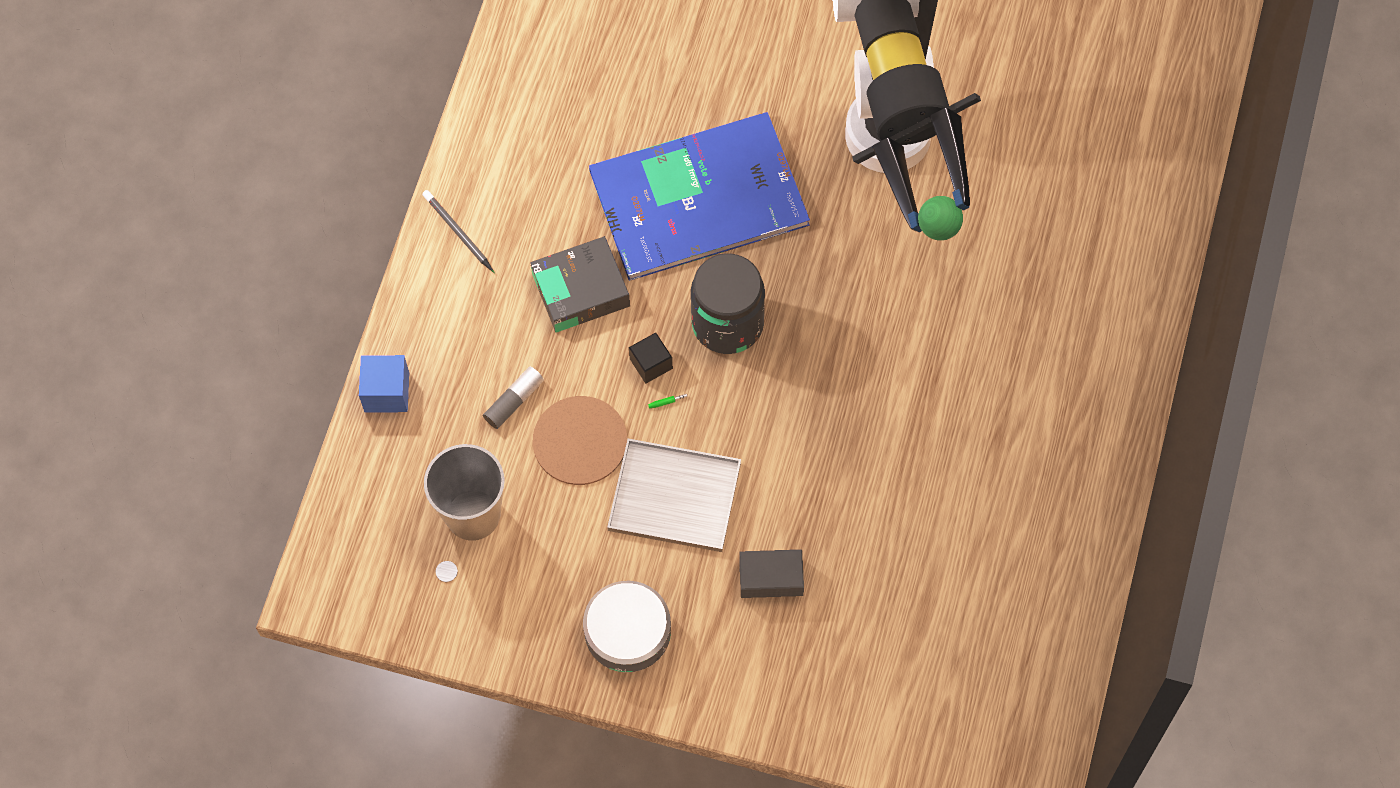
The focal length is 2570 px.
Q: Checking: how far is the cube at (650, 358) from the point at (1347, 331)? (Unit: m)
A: 1.1 m
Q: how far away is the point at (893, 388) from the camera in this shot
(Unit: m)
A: 2.6 m
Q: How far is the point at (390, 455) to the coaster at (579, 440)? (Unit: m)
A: 0.2 m
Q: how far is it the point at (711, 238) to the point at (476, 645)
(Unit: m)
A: 0.5 m
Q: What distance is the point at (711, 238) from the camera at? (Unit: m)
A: 2.7 m
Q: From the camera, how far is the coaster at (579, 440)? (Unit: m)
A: 2.6 m
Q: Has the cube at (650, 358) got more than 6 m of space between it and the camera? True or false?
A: false
